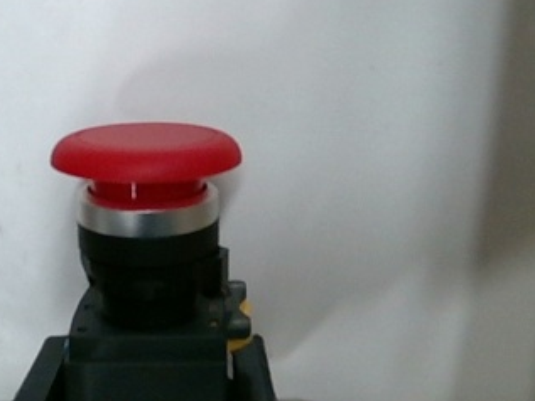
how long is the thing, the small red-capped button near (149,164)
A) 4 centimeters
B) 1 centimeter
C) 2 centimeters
A) 4 centimeters
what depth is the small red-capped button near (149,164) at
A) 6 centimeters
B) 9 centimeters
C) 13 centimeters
C) 13 centimeters
